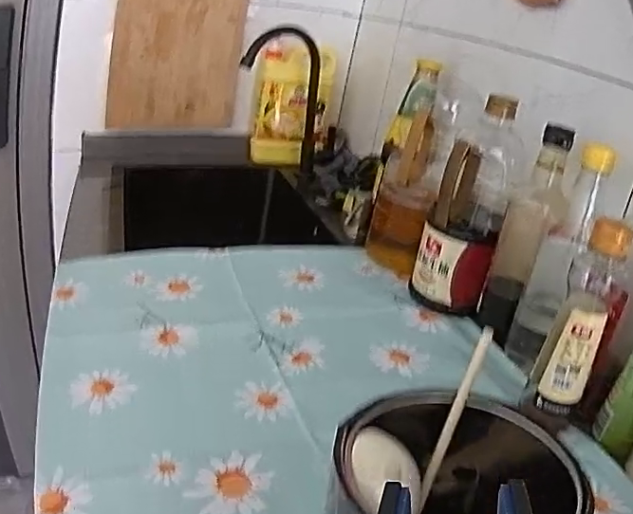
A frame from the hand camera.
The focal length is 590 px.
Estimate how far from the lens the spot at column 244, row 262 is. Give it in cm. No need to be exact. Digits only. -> 74
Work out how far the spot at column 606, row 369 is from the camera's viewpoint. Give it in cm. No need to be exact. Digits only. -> 47
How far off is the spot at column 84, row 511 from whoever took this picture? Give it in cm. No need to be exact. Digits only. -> 36
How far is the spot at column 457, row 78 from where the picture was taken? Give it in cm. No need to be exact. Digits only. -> 81
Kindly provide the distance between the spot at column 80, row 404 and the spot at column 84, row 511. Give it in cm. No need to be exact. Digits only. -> 12
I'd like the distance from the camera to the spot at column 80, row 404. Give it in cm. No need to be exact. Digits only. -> 46
